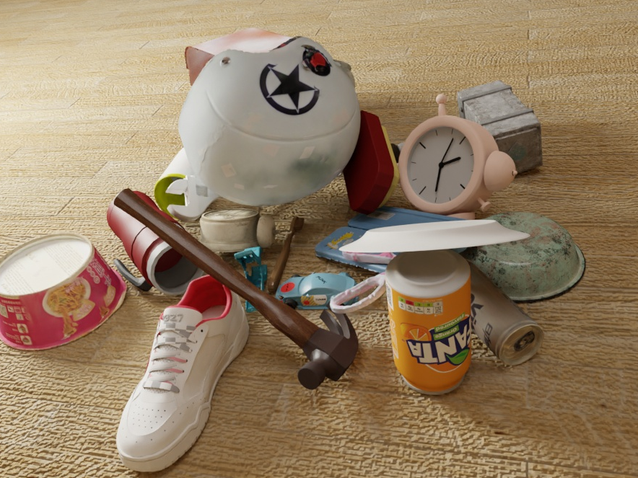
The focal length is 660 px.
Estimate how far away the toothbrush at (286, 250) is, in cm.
90.8
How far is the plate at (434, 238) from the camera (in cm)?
67.5
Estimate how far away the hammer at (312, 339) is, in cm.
73.7
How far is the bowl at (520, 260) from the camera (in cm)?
81.0
